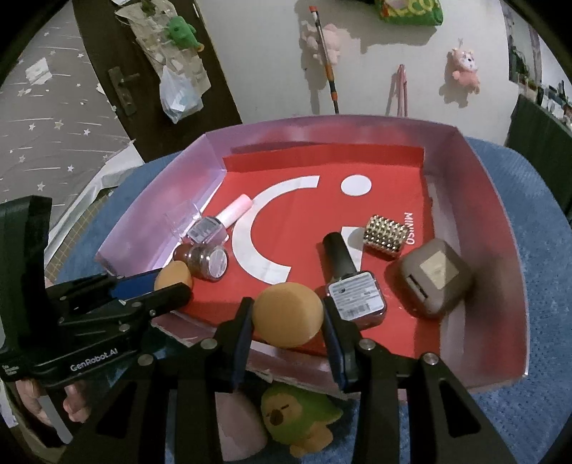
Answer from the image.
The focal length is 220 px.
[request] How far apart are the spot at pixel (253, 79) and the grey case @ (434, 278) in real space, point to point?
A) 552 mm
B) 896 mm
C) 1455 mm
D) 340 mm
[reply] C
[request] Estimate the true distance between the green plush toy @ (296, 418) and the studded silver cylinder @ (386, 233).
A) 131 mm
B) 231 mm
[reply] A
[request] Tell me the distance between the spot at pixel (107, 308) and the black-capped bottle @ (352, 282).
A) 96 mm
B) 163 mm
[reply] B
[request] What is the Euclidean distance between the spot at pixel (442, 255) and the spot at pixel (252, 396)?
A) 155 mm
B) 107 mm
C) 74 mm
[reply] A
